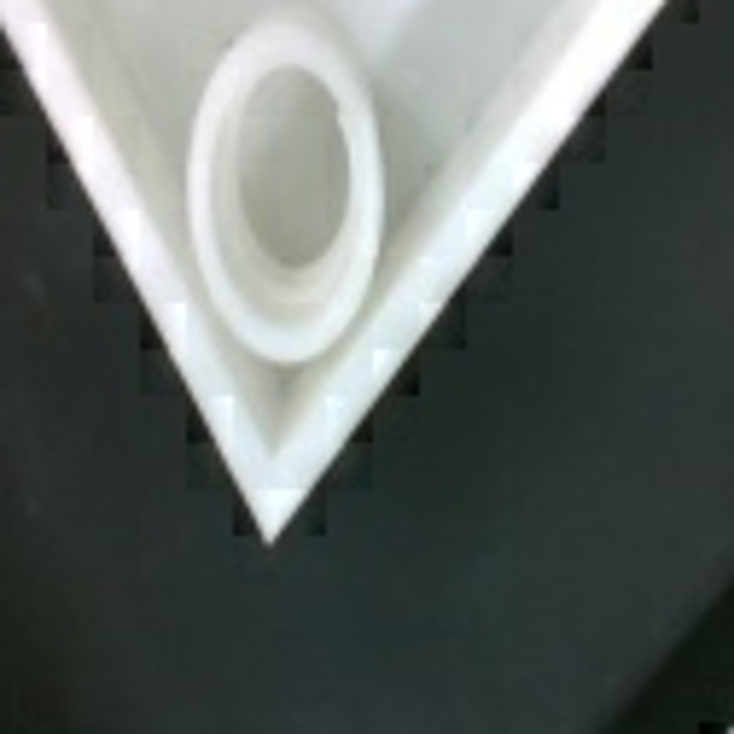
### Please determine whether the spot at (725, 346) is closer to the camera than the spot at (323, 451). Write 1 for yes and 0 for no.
0

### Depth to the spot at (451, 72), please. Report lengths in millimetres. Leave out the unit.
175

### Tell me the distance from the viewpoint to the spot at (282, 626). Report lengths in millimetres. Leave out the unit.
194

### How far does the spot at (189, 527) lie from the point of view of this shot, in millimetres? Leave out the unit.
190

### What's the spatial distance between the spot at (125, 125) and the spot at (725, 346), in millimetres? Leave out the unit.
120

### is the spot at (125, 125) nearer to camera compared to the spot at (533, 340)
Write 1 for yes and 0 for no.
1

